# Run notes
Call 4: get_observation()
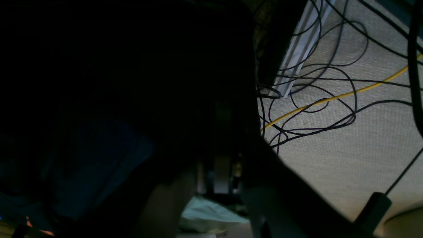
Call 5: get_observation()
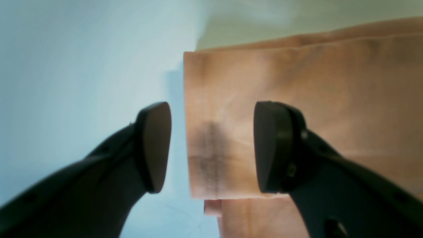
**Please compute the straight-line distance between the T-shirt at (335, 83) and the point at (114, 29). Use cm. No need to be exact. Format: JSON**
{"result_cm": 20}

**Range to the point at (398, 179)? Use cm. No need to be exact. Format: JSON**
{"result_cm": 14}

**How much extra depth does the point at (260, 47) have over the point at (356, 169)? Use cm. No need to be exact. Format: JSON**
{"result_cm": 10}

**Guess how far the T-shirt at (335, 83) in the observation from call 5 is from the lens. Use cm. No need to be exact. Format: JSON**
{"result_cm": 15}

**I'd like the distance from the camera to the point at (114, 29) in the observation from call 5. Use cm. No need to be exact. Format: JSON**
{"result_cm": 21}

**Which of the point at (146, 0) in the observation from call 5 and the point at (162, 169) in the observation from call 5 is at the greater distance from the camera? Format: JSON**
{"result": "point at (146, 0) in the observation from call 5"}

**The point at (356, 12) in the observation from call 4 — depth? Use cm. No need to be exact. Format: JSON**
{"result_cm": 54}

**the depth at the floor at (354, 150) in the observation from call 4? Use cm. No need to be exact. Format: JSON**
{"result_cm": 90}

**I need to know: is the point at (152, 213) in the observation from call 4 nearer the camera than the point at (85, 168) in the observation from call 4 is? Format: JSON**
{"result": true}

